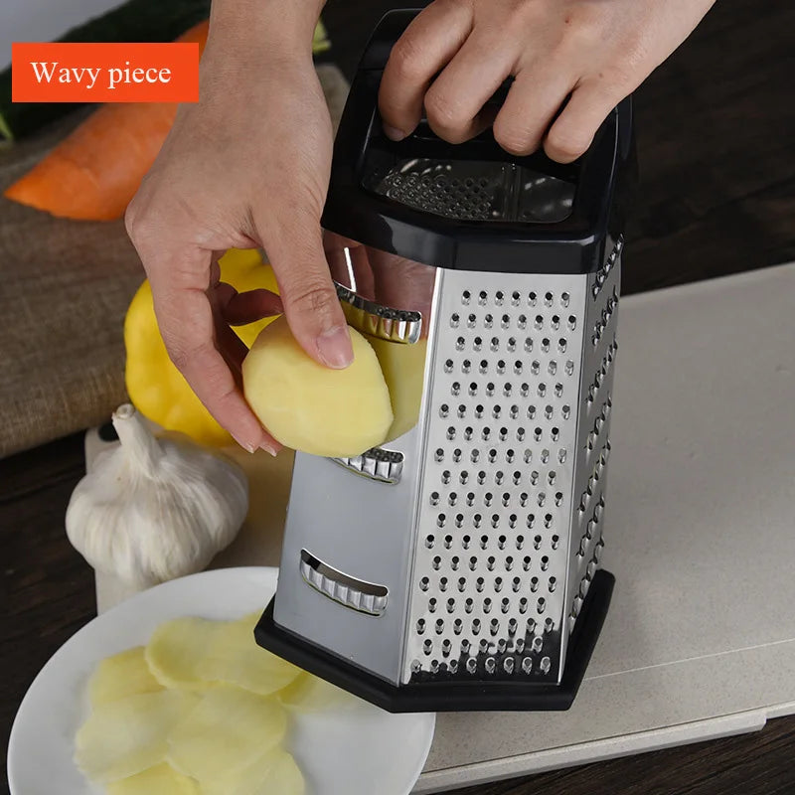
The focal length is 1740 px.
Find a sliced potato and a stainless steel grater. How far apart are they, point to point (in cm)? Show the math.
Sliced potato: pixel (316, 395), depth ≈ 54.5 cm
Stainless steel grater: pixel (470, 419), depth ≈ 57.4 cm
Gap in the image plane ≈ 5.0 cm
Depth gap = 57.4 − 54.5 = 2.9 cm
Straight-line distance = √(gap in the image plane² + depth gap²) = √(5.0² + 2.9²) = 5.8 cm
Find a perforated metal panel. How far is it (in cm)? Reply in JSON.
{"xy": [496, 480], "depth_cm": 58.6}
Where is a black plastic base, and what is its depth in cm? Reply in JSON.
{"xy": [451, 691], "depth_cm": 61.7}
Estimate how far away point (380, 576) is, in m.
0.604
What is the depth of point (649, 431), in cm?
76.0
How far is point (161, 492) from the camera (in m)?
0.683
